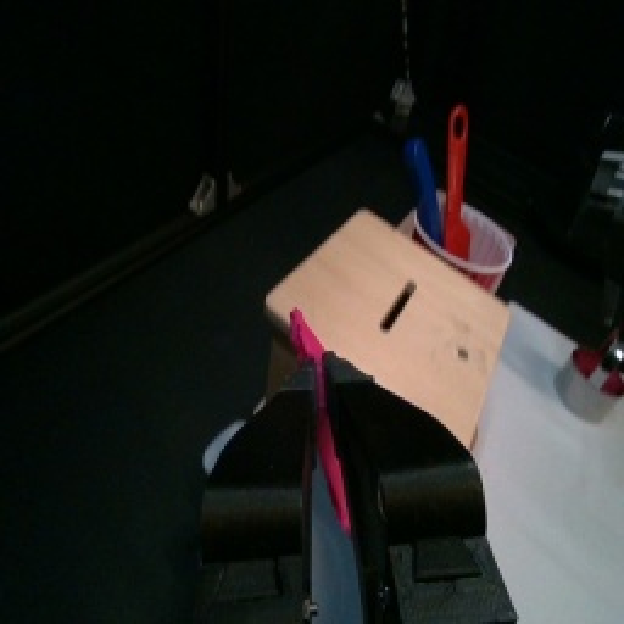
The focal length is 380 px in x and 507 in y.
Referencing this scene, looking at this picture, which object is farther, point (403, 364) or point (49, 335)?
point (49, 335)

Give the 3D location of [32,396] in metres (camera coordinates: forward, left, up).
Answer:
(0.311, 0.232, -0.049)

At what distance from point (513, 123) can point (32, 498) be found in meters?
0.831

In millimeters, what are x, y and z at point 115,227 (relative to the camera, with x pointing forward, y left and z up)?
(410, 215, 73)

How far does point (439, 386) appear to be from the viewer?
9.36 inches

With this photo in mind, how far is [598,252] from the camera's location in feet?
1.807

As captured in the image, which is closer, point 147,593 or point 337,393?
point 337,393

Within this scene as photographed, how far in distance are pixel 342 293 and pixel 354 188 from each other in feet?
1.126

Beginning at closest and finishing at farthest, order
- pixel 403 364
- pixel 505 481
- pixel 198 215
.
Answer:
pixel 403 364 → pixel 505 481 → pixel 198 215

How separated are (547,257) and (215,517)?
60.8cm

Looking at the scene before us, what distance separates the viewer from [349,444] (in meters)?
0.099

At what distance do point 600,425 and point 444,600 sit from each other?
1.381 feet

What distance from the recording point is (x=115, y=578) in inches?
9.87

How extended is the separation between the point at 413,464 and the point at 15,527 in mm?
301

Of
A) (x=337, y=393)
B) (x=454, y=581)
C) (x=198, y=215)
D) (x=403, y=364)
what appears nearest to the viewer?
(x=454, y=581)

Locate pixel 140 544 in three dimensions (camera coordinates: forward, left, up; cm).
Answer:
(26.5, 12.2, -12.0)

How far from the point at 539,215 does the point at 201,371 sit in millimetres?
554

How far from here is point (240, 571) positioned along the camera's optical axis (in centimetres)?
6.9

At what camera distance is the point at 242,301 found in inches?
16.10

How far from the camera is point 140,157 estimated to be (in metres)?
0.404

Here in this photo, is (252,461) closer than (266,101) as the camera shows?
Yes

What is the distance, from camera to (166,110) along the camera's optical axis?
40.9cm

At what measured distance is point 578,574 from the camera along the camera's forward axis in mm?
294
